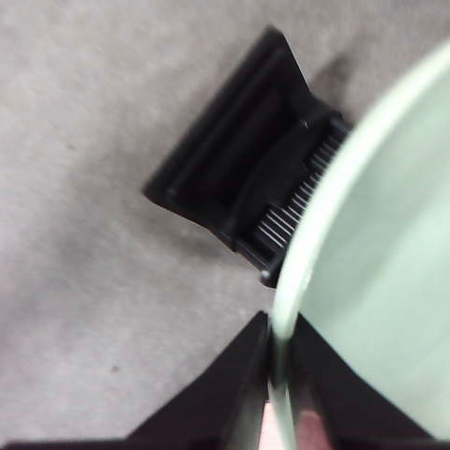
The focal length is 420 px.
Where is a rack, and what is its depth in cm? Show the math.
Position in the image: (242, 179)
Edges: (211, 233), (313, 95)
Size in pixels = sqrt((313 - 211)^2 + (233 - 95)^2) = 172 px
Real size ≈ 10.5 cm
Depth = focal length * real size / size in pixels = 420 * 10.5 / 172 = 25.6 cm
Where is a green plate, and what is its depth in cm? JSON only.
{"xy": [428, 282], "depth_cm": 16.9}
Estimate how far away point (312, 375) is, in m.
0.084
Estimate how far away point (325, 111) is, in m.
0.261
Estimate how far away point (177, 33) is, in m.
0.338
